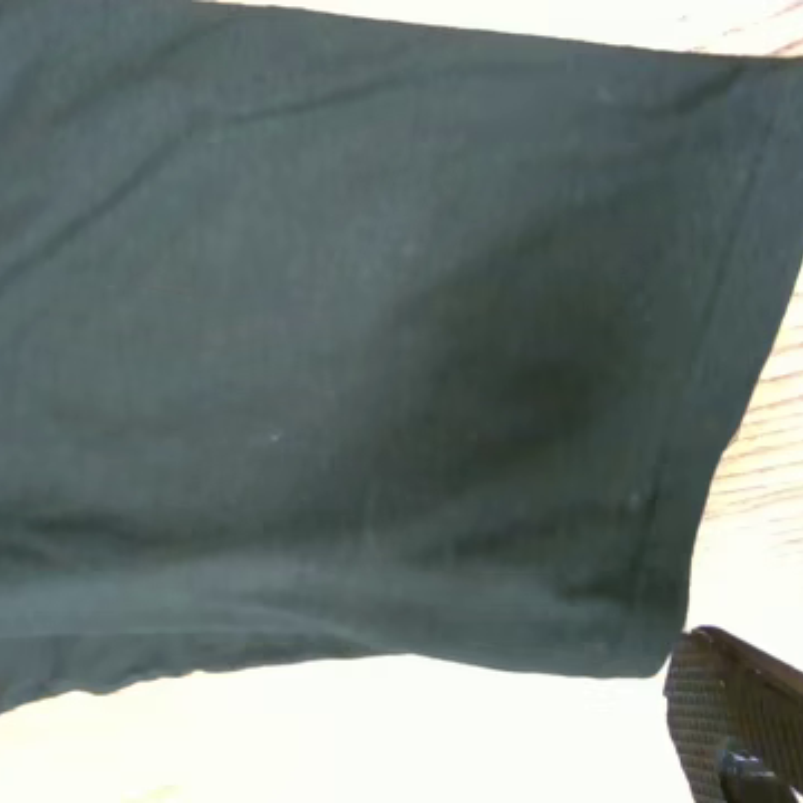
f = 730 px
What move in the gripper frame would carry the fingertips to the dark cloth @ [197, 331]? left by 2.2 inches; down by 1.1 inches; forward by 8.4 inches
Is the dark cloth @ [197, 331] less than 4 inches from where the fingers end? no
